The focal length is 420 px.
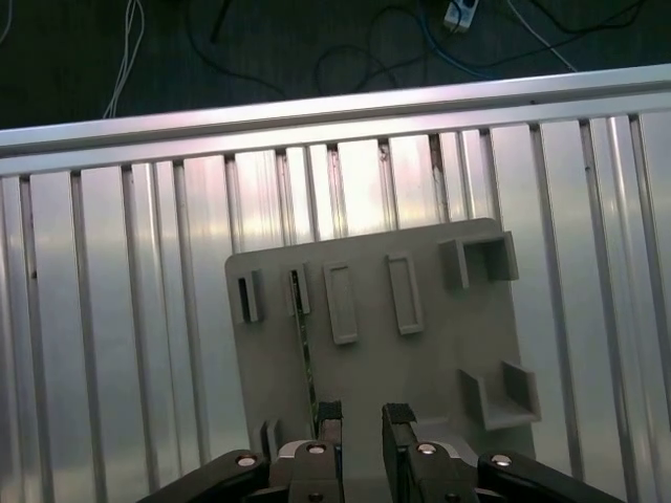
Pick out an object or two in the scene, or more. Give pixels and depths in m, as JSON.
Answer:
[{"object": "grey fixture plate", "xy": [440, 335], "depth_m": 0.306}]

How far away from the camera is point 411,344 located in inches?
12.03

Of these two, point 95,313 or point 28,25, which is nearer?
point 95,313

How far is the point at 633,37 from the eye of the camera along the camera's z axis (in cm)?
119.1

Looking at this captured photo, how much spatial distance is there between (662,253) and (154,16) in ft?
4.382

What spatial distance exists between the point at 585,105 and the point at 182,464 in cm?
41.4

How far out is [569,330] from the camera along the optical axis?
314 millimetres

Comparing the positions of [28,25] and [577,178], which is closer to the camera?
[577,178]

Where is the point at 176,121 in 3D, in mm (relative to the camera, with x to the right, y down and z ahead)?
(-121, -105, 319)

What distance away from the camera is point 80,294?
31.3 cm

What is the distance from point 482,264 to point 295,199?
150 millimetres

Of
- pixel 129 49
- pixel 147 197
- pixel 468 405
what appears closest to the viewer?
pixel 468 405

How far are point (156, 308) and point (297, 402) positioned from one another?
0.417 ft

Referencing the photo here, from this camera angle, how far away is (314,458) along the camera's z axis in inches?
4.26

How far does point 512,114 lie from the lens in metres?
0.322

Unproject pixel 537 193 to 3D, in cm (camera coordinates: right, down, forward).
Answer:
(15.8, -5.0, 32.0)

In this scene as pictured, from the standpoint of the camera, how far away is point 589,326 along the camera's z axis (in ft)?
1.031

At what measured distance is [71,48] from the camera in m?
1.174
